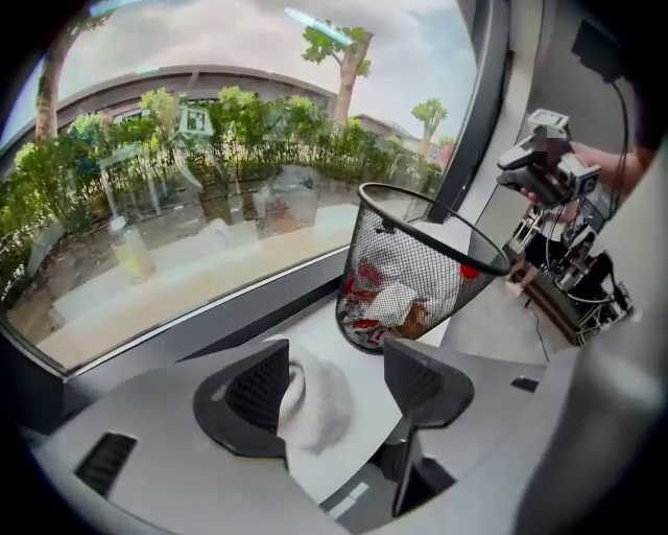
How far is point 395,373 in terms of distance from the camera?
0.241 feet

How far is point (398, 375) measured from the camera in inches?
2.76

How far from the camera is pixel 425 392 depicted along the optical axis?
0.168ft

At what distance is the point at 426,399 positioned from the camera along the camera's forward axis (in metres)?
0.050

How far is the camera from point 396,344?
0.243 ft

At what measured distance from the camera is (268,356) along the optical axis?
6.8cm

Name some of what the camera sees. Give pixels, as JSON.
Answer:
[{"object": "cloth", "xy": [318, 403]}, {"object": "bin", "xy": [365, 239]}]

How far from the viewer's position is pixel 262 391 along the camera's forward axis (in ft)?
0.203

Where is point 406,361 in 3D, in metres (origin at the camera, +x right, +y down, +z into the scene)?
(0.032, 0.045, 0.063)

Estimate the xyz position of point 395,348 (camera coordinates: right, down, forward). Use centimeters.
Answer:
(3.0, 4.3, 7.2)

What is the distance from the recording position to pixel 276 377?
0.072 m
